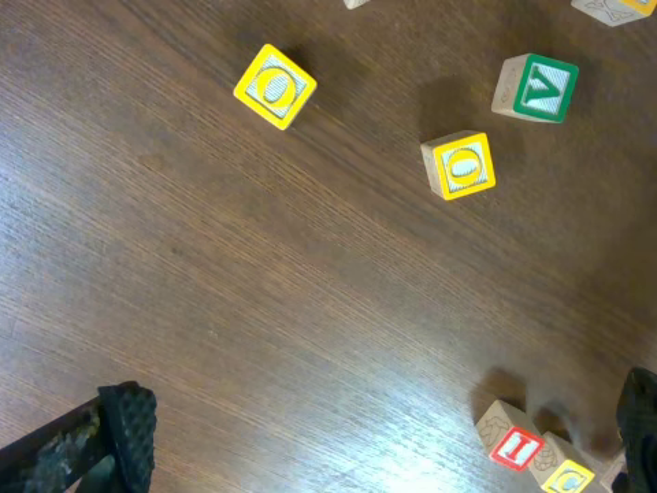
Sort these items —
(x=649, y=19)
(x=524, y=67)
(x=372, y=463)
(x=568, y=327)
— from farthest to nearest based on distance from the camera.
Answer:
(x=372, y=463), (x=568, y=327), (x=649, y=19), (x=524, y=67)

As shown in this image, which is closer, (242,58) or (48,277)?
(242,58)

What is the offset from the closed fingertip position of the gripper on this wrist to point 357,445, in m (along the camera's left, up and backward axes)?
(-0.013, -0.111, -0.227)

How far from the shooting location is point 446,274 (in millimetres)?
285

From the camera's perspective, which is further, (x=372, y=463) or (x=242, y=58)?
(x=372, y=463)

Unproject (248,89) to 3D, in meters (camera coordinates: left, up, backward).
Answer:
(0.039, 0.077, -0.222)

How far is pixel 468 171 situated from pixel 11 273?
0.271 m

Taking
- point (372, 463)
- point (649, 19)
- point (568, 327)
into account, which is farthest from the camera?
point (372, 463)

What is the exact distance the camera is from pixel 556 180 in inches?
10.56

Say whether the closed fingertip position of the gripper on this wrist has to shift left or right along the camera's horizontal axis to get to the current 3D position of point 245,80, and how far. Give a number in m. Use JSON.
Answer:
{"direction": "left", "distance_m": 0.049}

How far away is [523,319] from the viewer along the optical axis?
29.5 cm

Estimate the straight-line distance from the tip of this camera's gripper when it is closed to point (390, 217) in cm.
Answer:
18.8

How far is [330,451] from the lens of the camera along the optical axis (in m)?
0.322

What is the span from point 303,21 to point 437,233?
14.4cm

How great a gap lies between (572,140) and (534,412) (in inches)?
7.85

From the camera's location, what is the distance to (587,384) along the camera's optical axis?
0.312 m

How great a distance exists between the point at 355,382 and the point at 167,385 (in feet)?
0.407

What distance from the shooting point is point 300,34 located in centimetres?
24.3

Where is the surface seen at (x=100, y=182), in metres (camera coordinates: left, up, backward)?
(0.128, 0.036, -0.264)

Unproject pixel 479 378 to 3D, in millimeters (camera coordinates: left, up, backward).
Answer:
(-108, -95, -308)

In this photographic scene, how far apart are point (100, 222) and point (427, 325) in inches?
8.30

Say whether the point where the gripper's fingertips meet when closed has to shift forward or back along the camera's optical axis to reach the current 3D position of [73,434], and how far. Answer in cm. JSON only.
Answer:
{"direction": "back", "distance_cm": 2.0}

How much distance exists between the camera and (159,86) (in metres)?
0.250

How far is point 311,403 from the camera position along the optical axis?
310mm

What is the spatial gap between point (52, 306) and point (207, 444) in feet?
0.443

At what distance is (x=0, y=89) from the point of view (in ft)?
0.819

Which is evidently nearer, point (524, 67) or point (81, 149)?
point (524, 67)
